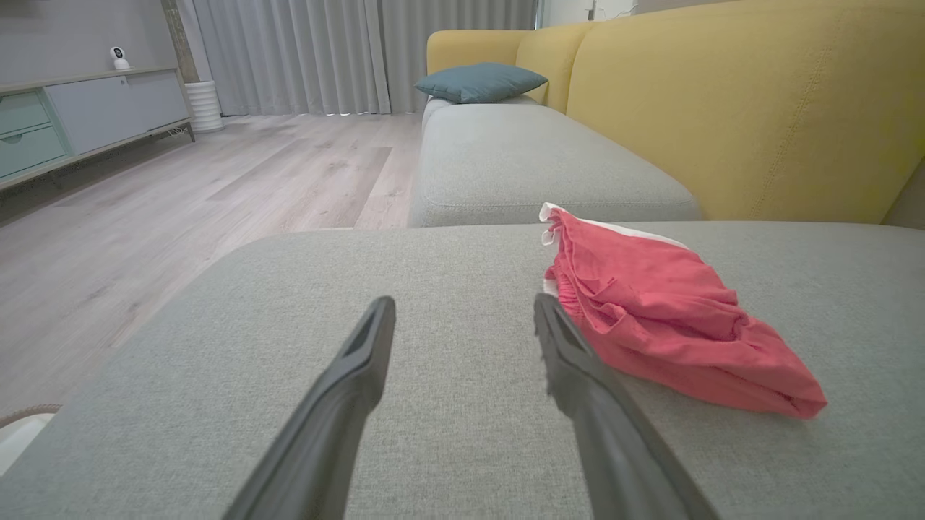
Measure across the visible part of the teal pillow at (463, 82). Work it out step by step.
True size: about 62.7 cm
Edges: (417, 82), (545, 82)
Size in pixels = 545 - 417 = 128 px
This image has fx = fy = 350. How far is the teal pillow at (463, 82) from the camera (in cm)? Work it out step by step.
Depth = focal length * true size / size in pixels = 350 * 62.7 / 128 = 171.4 cm
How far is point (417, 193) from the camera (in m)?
0.714
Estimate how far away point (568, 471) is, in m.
0.194
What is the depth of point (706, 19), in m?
0.730
